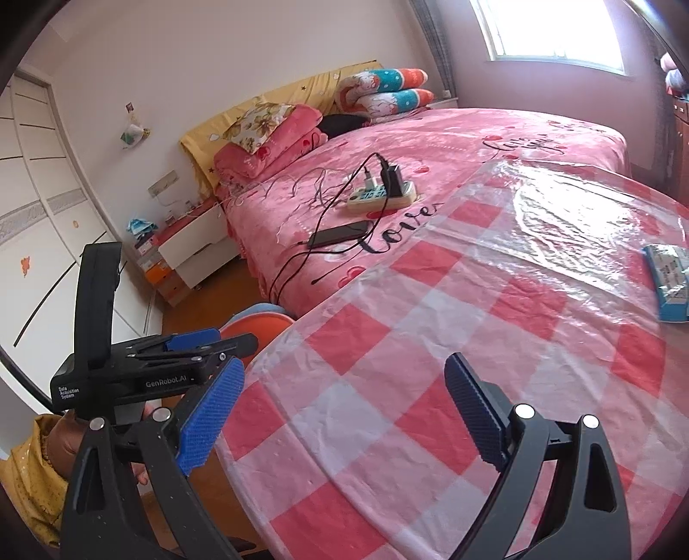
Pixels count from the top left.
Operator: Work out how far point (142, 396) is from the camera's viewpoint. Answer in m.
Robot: 0.113 m
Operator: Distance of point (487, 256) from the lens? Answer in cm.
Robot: 23.3 cm
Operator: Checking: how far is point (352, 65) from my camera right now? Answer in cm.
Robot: 182.4 cm
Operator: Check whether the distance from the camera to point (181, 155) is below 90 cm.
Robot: no
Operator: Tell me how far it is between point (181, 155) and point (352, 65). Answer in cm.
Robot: 169.6 cm
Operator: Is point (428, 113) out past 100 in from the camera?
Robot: no
